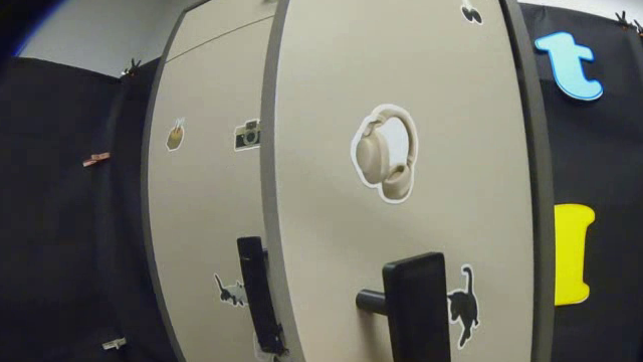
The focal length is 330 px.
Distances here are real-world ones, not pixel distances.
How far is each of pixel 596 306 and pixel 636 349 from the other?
0.20 meters

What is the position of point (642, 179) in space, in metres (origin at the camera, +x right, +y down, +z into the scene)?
(0.647, -0.050, 0.424)

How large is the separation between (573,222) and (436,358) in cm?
58.7

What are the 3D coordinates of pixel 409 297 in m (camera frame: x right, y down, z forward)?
(0.030, 0.046, 0.102)

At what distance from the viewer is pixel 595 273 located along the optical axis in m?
0.45

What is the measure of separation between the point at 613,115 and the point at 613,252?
0.35m

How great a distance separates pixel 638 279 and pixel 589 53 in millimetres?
609

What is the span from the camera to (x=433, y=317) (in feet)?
0.34

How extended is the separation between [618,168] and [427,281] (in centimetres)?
66.2

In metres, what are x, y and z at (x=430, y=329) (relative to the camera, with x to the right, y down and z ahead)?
(0.039, 0.063, 0.104)

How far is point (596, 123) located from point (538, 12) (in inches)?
14.07

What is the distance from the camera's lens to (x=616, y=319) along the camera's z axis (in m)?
0.40

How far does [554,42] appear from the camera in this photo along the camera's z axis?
540mm

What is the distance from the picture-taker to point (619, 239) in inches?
17.09

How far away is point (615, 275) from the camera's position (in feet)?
1.40

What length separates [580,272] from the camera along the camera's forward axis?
46.5 cm

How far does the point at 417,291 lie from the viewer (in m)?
0.10

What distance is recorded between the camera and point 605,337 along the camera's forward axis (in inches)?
16.03
